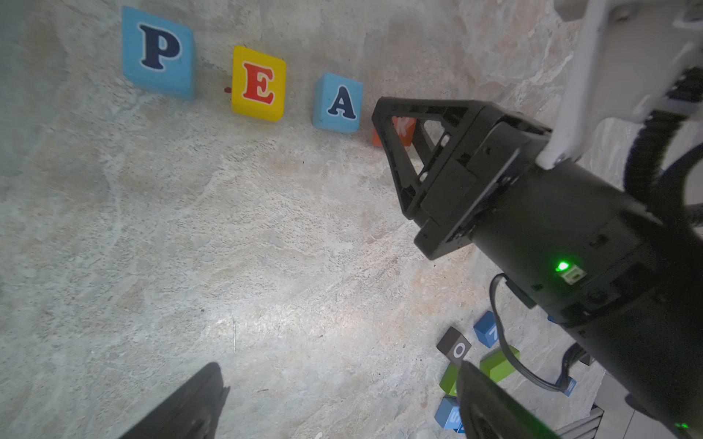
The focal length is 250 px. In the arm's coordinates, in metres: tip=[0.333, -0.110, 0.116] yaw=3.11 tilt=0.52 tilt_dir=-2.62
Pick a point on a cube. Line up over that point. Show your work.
Cube: pixel (338, 90)
Going straight down, the gripper lands at: (282, 274)
Offset right in the image ≈ 0.037 m
Offset up in the image ≈ 0.119 m
Image right, in the arm's axes = (cos(yaw), sin(yaw)) = (cos(3.11), sin(3.11)) = (-1.000, 0.032)
Image up, in the arm's axes = (-sin(yaw), cos(yaw)) = (-0.032, -1.000)
Move = offset right × image right + offset up × image up = 0.037 × (-1.000, 0.032) + 0.119 × (-0.032, -1.000) = (-0.041, -0.118) m
Goal = tip + move = (0.333, -0.110) + (-0.041, -0.118) = (0.292, -0.228) m
Distance to move = √((-0.041)² + (-0.118)²) = 0.125 m
Already lined up (within 0.02 m)? 0.125 ≥ 0.02, so no
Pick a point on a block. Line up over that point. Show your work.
Block: pixel (157, 41)
Going straight down, the gripper lands at: (282, 274)
Offset right in the image ≈ -0.057 m
Offset up in the image ≈ 0.128 m
Image right, in the arm's axes = (cos(yaw), sin(yaw)) = (cos(3.11), sin(3.11)) = (-1.000, 0.032)
Image up, in the arm's axes = (-sin(yaw), cos(yaw)) = (-0.032, -1.000)
Move = offset right × image right + offset up × image up = -0.057 × (-1.000, 0.032) + 0.128 × (-0.032, -1.000) = (0.053, -0.130) m
Goal = tip + move = (0.333, -0.110) + (0.053, -0.130) = (0.386, -0.240) m
Distance to move = √(0.053² + (-0.130)²) = 0.140 m
Already lined up (within 0.02 m)? 0.140 ≥ 0.02, so no
